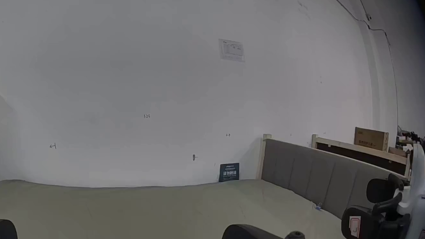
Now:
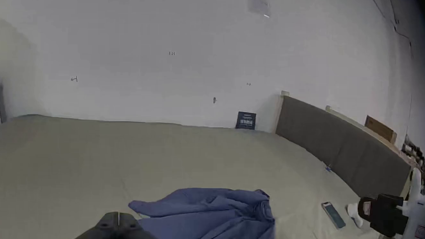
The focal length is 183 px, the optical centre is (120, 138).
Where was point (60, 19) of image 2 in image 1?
[37, 86]
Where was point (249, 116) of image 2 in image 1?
[232, 167]
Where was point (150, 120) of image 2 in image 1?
[130, 184]
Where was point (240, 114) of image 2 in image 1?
[222, 166]
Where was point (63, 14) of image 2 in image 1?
[40, 81]
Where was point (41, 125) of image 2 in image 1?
[21, 192]
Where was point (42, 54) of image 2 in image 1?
[22, 120]
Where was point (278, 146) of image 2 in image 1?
[264, 194]
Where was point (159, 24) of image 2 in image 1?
[132, 88]
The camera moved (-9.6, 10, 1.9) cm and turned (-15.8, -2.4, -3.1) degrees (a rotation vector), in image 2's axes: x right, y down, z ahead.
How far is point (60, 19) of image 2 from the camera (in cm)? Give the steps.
In image 1: (37, 86)
Lens distortion: too large to triangulate
Depth: about 101.5 cm
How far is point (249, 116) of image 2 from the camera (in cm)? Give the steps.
In image 1: (232, 167)
Lens distortion: too large to triangulate
Depth: about 117.9 cm
